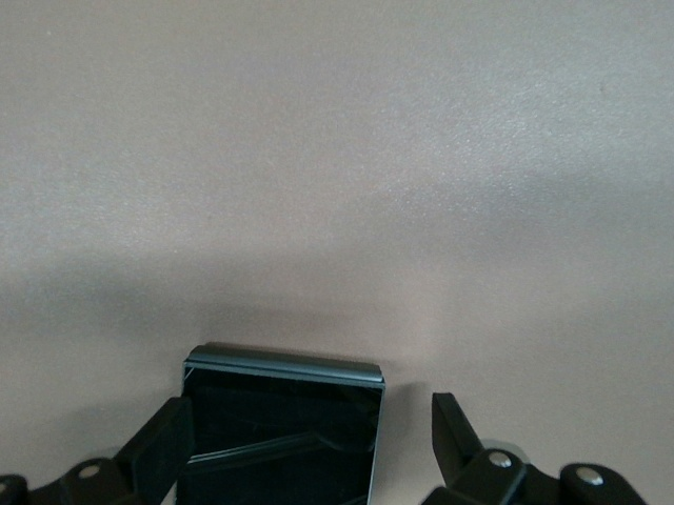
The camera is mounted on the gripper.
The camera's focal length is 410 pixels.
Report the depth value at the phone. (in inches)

5.7 inches.

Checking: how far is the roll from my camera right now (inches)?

No roll in view.

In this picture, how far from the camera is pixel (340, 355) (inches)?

6.2 inches.

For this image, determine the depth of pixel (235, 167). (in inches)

5.9 inches.

